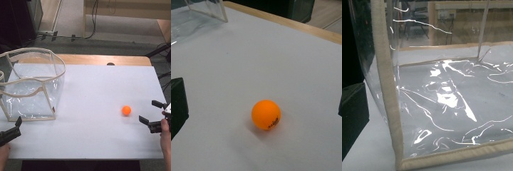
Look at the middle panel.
Query: Range to the small orange ball seen at (266, 115) (inches)? Round it. Tell me briefly.
Result: About 8 inches.
Query: Does the small orange ball seen at (266, 115) fit in 2 inches of space side to side?
Result: yep
